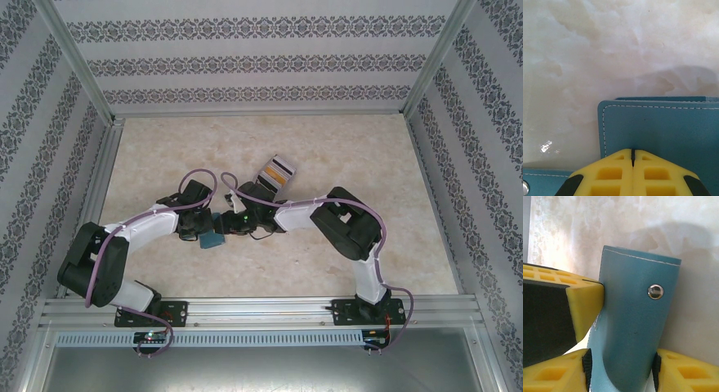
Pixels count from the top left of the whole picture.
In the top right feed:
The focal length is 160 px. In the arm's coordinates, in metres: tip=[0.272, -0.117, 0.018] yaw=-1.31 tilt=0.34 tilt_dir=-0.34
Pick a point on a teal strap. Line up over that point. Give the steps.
Teal strap: at (541, 179)
Spot straight below the gripper: (629, 147)
Gap right in the image ~ -0.055 m
Gap up in the image ~ -0.015 m
Image right, in the arm's axes = (cos(yaw), sin(yaw)) = (cos(-1.31), sin(-1.31)) = (0.258, -0.966)
Image up, in the arm's axes = (-sin(yaw), cos(yaw)) = (0.966, 0.258)
Move = gap right * image right + gap up * image up = -0.055 * (0.258, -0.966) + (-0.015) * (0.966, 0.258) = (-0.029, 0.049) m
New position = tip + move = (0.272, -0.117) + (-0.029, 0.049) = (0.243, -0.068) m
Distance to move = sqrt((-0.029)**2 + 0.049**2) = 0.057 m
Lined up to begin with (within 0.02 m)? 0.057 >= 0.02, so no
